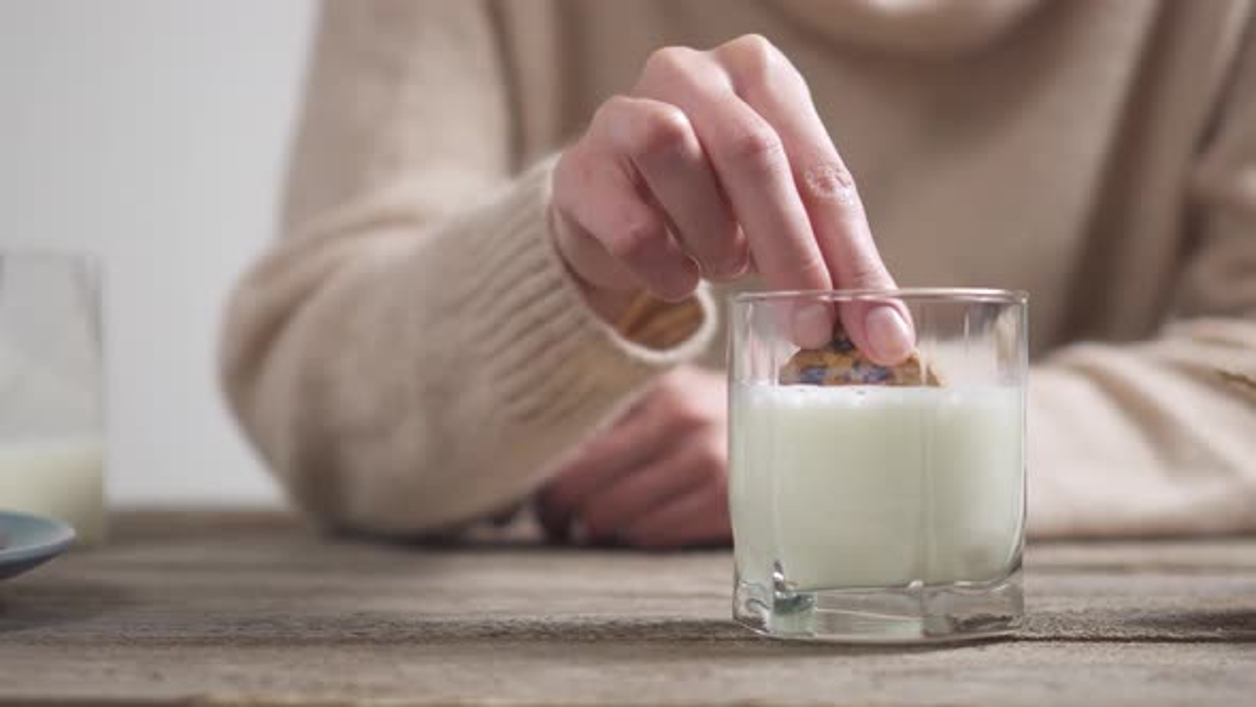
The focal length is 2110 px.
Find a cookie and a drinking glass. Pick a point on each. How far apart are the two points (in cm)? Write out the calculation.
Cookie: pixel (852, 367), depth ≈ 55.3 cm
Drinking glass: pixel (882, 473), depth ≈ 55.1 cm
Gap in the image plane ≈ 2.9 cm
Depth gap = 55.3 - 55.1 = 0.2 cm
Total distance = sqrt(gap in the image plane^2 + depth gap^2) = sqrt(2.9^2 + 0.2^2) = 2.9 cm
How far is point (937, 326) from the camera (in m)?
0.56
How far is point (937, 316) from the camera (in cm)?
55.5
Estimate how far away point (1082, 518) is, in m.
0.82
